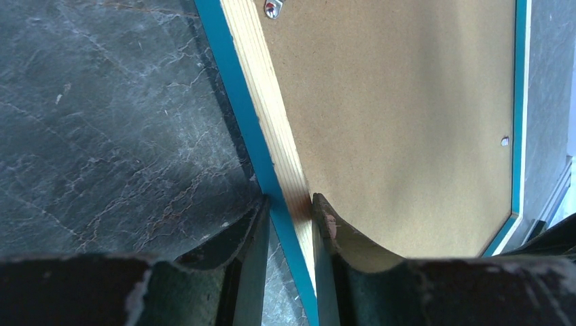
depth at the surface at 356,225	18.8 cm
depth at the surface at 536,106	41.7 cm
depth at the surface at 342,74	16.2 cm
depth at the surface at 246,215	11.0 cm
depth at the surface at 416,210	23.3 cm
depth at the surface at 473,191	29.8 cm
